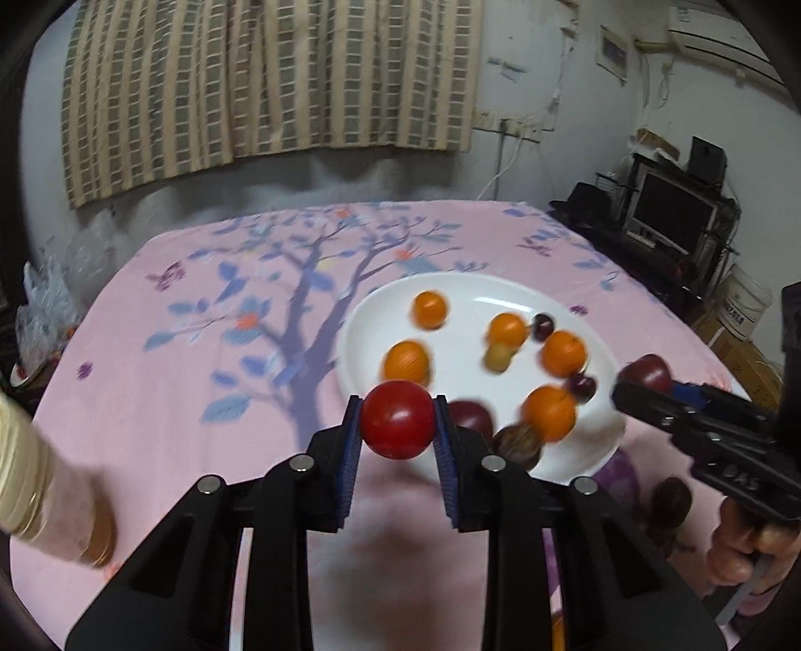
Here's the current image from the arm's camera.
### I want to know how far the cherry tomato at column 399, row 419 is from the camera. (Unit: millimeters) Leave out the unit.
103

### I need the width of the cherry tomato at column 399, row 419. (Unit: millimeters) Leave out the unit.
27

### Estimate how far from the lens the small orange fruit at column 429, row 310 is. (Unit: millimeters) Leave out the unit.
289

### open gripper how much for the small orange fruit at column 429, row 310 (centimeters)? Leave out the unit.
3.4

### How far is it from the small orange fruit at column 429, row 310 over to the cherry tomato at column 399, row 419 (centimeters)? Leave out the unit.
19.5

